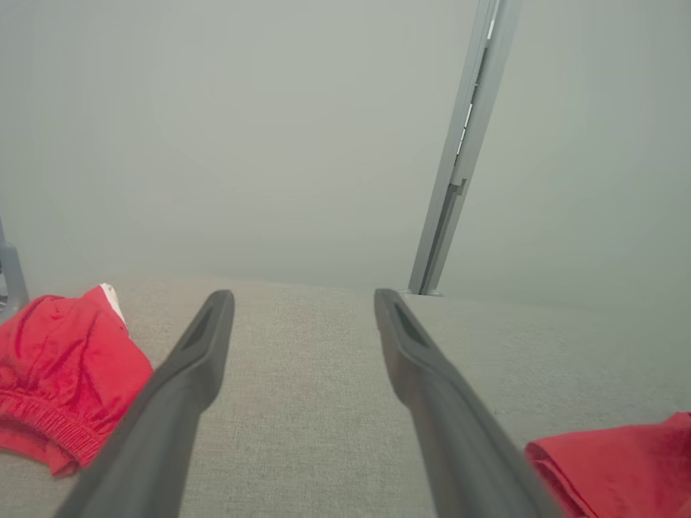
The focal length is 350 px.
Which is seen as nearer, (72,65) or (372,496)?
(372,496)

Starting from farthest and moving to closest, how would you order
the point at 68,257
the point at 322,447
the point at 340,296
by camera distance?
the point at 68,257
the point at 340,296
the point at 322,447

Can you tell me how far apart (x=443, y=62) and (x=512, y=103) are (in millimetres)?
161

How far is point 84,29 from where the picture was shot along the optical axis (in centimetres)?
59.2

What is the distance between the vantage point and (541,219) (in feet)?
2.672

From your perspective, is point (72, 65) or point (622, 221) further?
point (622, 221)

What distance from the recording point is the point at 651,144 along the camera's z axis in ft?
2.493

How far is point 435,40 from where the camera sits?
65.4cm

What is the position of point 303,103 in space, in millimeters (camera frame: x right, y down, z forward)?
(-81, -299, 678)

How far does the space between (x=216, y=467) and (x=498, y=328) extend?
357 millimetres

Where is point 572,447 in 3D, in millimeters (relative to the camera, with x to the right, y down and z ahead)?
(160, 134, 266)

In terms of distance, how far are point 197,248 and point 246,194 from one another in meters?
0.174

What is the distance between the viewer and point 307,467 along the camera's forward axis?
0.774 feet

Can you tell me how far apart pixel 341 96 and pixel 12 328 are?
61.9 cm

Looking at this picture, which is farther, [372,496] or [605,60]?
[605,60]

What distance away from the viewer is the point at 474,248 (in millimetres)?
834

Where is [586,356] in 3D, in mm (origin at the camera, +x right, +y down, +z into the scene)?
(266, 109, 420)

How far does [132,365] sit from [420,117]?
0.652 meters

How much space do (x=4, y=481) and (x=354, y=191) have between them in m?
0.668

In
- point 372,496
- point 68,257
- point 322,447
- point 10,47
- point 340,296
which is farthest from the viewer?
point 68,257

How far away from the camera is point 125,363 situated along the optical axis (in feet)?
0.808

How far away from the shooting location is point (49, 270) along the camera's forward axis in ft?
2.564

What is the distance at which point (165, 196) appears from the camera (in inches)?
28.72
